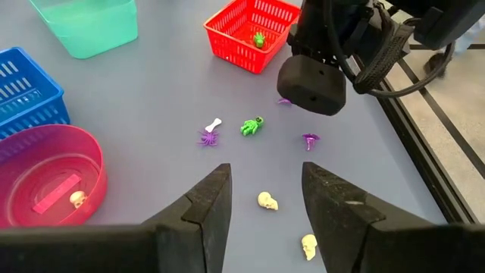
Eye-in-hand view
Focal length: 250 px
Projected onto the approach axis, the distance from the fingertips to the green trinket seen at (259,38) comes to 379 millimetres.
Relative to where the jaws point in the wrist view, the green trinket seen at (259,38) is 63 millimetres up.
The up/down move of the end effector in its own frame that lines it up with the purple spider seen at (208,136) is 60 millimetres down.
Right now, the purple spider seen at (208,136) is 225 millimetres from the gripper tips.
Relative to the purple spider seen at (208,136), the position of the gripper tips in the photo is lower.
